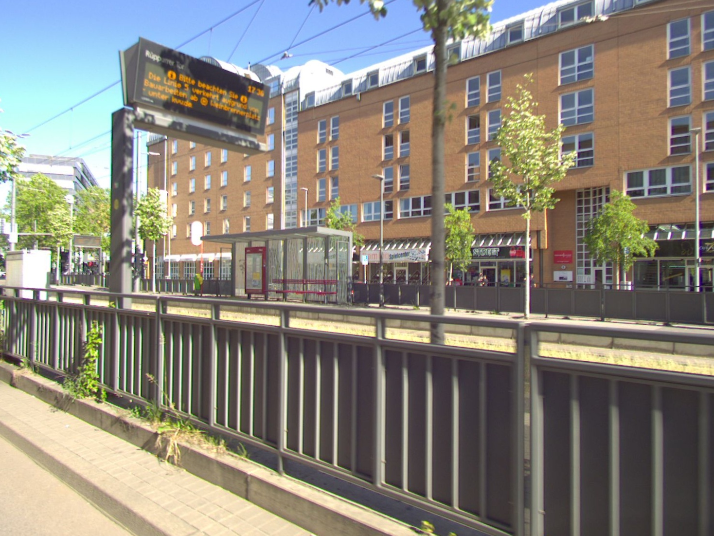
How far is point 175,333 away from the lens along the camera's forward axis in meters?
11.4

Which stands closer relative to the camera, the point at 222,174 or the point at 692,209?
the point at 692,209

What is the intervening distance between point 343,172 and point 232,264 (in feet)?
60.3

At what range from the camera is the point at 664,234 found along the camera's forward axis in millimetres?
28958

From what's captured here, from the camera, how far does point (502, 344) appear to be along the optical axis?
1020 centimetres

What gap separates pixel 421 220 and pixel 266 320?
25.6 meters

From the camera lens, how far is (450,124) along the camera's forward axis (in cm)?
305

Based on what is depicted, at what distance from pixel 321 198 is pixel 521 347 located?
39556 millimetres

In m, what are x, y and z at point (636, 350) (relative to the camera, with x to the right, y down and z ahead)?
(5.31, 1.52, 9.56)

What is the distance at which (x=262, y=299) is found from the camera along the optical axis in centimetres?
2152

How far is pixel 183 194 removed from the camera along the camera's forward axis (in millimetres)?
61508

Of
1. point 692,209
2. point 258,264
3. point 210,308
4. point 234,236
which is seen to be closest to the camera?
point 210,308

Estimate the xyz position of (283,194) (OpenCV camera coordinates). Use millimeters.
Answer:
(-7606, -7301, 49638)

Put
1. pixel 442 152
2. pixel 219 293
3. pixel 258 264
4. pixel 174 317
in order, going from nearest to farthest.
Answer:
pixel 442 152 → pixel 174 317 → pixel 258 264 → pixel 219 293

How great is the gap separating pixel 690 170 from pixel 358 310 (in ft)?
86.7

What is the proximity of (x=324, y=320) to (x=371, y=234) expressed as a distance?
28082mm

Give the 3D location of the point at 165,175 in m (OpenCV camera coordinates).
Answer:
(-26.09, -12.22, 64.36)

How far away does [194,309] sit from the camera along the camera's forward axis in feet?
62.4

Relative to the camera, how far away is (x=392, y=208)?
4091cm

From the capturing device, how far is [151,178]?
66804 mm

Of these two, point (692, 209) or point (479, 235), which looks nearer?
point (692, 209)

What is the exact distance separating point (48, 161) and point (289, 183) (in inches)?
1036

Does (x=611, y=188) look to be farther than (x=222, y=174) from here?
No
